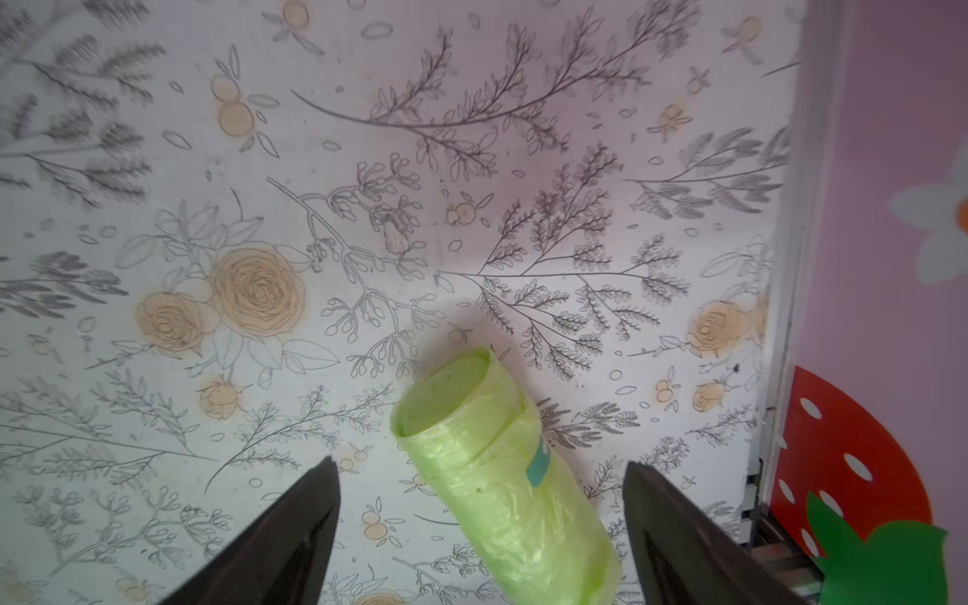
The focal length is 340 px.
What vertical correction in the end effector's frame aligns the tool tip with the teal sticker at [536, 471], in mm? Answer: 54 mm down.
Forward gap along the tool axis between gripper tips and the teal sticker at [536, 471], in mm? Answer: 48 mm.
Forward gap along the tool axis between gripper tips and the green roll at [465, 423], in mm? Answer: 41 mm.
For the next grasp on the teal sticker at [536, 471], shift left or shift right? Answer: Right.
